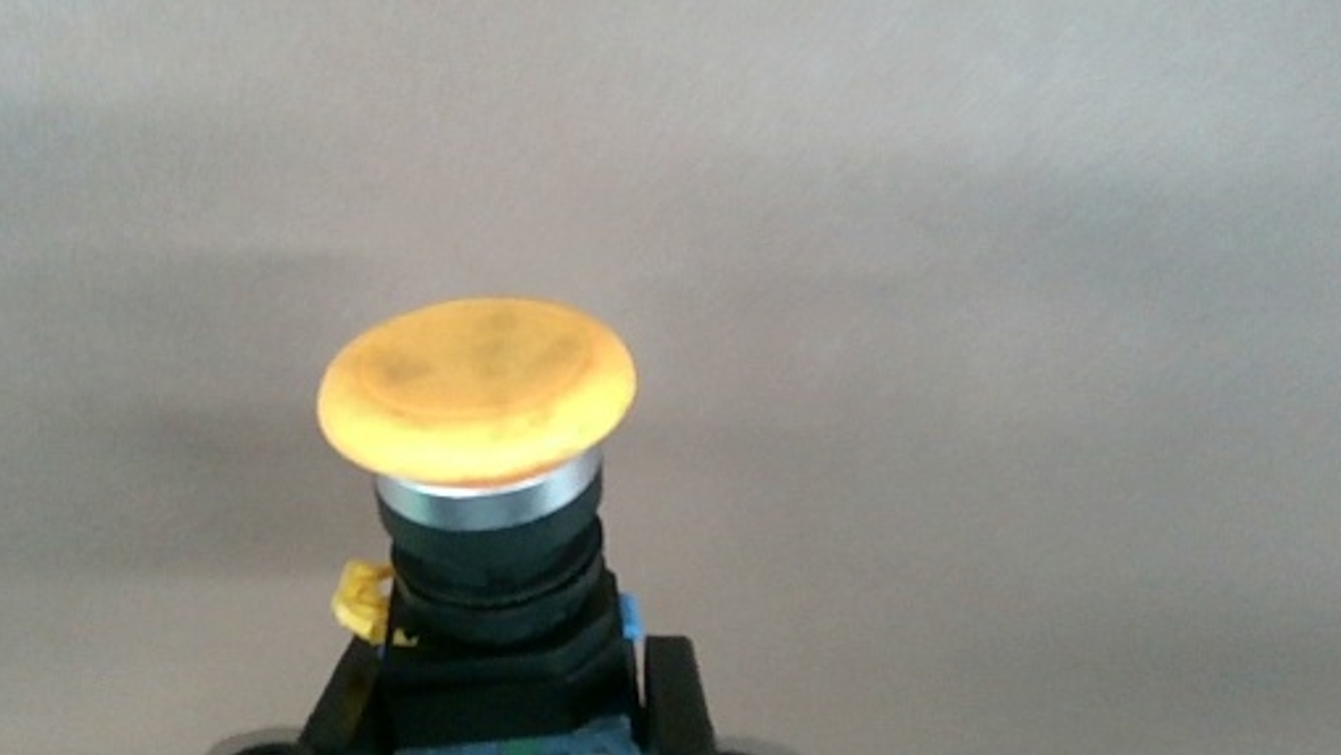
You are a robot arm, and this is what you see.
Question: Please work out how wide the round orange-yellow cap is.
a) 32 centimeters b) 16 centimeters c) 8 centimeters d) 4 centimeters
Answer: d

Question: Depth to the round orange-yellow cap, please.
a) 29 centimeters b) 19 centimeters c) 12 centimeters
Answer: c

